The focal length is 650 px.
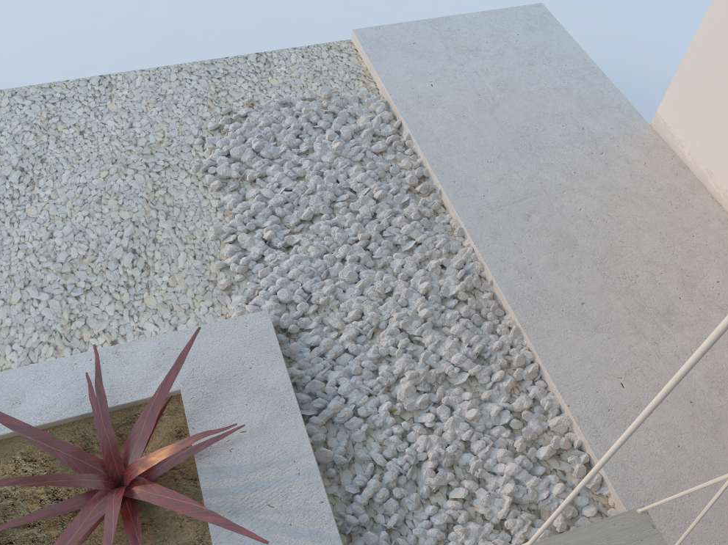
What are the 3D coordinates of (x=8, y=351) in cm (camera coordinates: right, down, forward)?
(-119, 26, 215)

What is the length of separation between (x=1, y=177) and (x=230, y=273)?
108 centimetres

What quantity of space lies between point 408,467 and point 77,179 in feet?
5.87

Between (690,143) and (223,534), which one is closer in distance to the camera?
(223,534)

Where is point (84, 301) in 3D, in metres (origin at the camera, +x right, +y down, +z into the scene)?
(-0.99, 0.10, 2.29)

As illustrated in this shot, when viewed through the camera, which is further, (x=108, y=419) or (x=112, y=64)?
(x=112, y=64)

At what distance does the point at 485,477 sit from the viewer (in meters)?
1.93

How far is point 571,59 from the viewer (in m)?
3.33

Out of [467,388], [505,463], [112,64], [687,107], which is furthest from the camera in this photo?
[112,64]

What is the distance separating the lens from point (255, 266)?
2423mm

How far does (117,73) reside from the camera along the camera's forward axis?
3.15m

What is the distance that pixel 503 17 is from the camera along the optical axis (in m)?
3.54

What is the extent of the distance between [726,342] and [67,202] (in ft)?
8.27

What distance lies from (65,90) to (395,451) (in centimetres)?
228

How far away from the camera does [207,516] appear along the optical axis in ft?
5.23

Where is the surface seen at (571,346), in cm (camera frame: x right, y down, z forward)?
(71, 26, 222)

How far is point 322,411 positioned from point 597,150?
1.73m

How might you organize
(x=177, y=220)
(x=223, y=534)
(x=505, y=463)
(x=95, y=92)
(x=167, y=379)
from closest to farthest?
(x=223, y=534) < (x=167, y=379) < (x=505, y=463) < (x=177, y=220) < (x=95, y=92)

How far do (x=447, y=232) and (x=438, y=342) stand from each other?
549mm

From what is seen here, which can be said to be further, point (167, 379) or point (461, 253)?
point (461, 253)

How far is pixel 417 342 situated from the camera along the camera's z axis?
226cm

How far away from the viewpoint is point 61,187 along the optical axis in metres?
2.65

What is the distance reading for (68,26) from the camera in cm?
452
